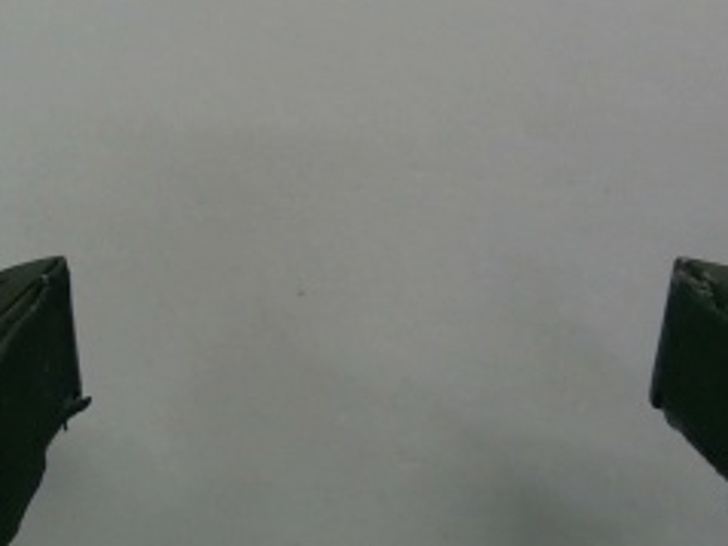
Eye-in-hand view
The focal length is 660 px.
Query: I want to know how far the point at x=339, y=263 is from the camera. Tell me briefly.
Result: The estimated depth of the point at x=339, y=263 from the camera is 14.9 centimeters.
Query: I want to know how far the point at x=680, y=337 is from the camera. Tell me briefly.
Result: The estimated depth of the point at x=680, y=337 from the camera is 8.9 centimeters.
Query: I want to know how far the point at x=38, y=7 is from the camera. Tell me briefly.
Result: The estimated depth of the point at x=38, y=7 from the camera is 17.9 centimeters.
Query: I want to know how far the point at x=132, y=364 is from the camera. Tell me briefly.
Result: The estimated depth of the point at x=132, y=364 from the camera is 13.1 centimeters.
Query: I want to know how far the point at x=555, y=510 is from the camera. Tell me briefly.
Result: The estimated depth of the point at x=555, y=510 from the camera is 12.9 centimeters.
